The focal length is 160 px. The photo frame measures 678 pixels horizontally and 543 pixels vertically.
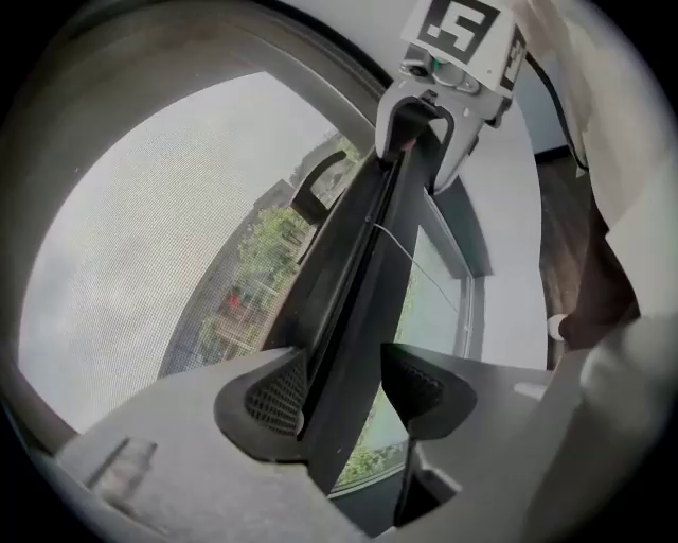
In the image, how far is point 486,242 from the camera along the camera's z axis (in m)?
0.505

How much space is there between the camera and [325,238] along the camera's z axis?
108 mm

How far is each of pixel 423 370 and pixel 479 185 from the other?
58.7 centimetres

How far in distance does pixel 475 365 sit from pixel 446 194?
1.845 feet

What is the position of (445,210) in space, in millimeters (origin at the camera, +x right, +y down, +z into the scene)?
(364, -203, 482)

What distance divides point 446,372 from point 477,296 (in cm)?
84.8

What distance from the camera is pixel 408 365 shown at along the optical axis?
0.067 meters

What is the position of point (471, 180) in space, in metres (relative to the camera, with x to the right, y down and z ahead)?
(0.400, -0.269, 0.371)

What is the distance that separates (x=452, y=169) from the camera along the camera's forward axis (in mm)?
125

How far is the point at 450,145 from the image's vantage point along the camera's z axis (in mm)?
114

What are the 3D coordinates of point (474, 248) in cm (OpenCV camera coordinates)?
(55.3, -8.3, 55.0)

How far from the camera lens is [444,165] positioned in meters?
0.128

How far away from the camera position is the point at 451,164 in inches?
4.85

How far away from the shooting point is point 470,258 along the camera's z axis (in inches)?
23.25

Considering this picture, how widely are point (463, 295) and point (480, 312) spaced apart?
0.116m

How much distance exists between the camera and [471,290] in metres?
0.660
